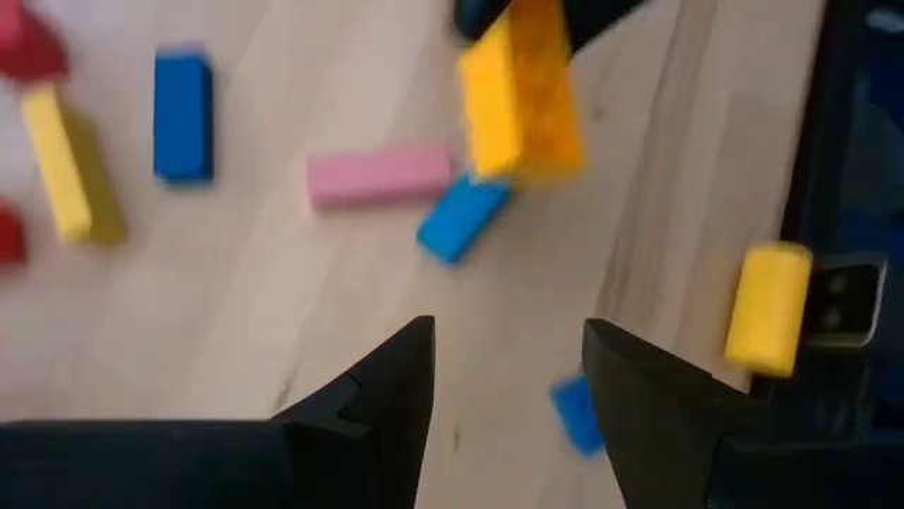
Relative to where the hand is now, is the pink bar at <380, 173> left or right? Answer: left
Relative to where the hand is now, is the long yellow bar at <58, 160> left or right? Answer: left
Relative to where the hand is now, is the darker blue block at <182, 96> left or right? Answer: left
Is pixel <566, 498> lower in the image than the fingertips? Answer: yes
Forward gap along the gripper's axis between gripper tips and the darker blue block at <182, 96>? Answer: 15.4 centimeters
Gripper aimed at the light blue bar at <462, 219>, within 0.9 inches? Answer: yes
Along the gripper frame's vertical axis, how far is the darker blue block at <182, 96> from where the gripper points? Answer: up by 5.4 centimeters
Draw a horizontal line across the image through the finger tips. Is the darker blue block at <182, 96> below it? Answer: no
